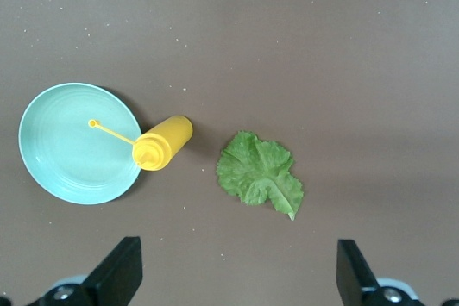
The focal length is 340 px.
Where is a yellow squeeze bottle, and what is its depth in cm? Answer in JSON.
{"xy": [154, 149], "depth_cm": 39.3}
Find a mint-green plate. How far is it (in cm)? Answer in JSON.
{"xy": [83, 165], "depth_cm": 55.1}
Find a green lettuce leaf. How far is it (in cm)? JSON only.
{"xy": [254, 166], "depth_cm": 54.5}
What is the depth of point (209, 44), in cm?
51.6
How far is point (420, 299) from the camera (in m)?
0.597
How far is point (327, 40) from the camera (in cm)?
51.3
